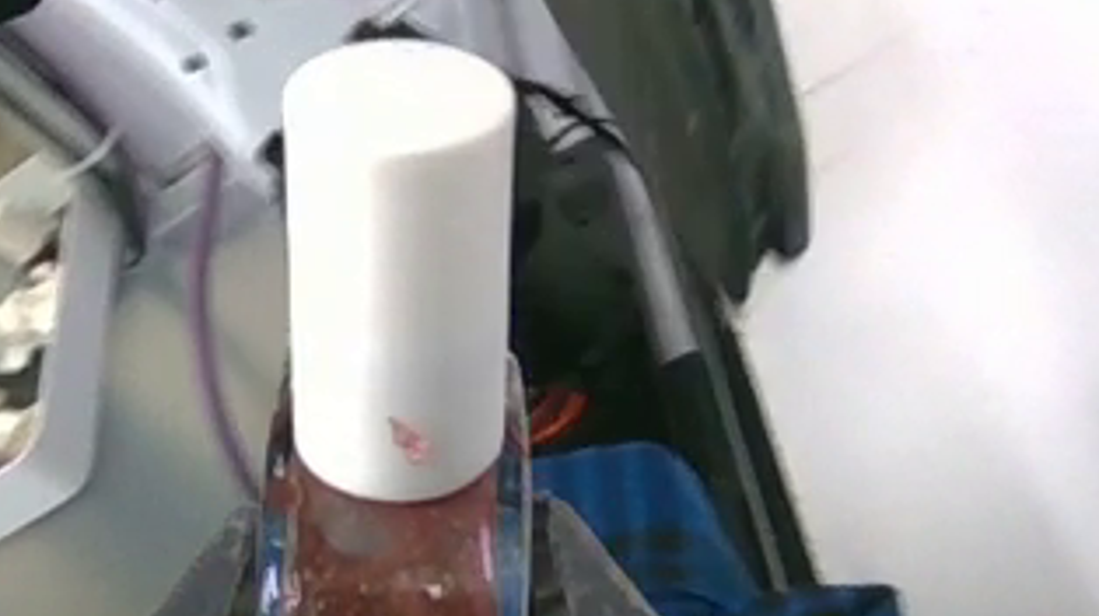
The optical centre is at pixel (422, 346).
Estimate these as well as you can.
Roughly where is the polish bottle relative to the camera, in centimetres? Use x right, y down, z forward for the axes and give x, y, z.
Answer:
(-0.2, 1.3, 11.0)
